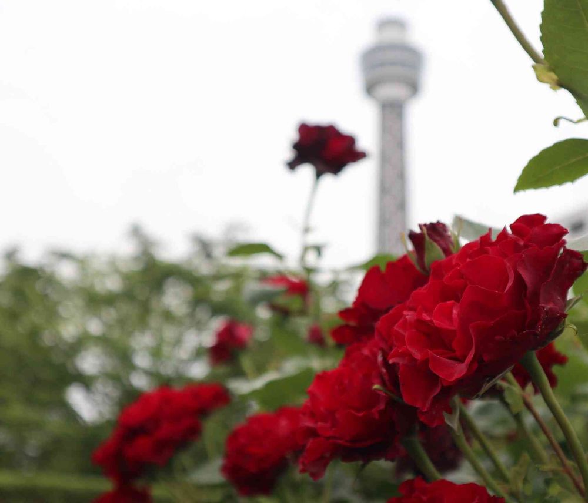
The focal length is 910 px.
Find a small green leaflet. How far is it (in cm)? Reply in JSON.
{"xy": [253, 250], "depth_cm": 70.4}
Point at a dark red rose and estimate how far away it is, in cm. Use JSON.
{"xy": [348, 414], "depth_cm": 42.1}
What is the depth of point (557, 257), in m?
0.386
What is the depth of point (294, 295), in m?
0.899
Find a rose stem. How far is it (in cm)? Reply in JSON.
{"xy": [547, 433], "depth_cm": 44.1}
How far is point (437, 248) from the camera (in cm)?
44.3
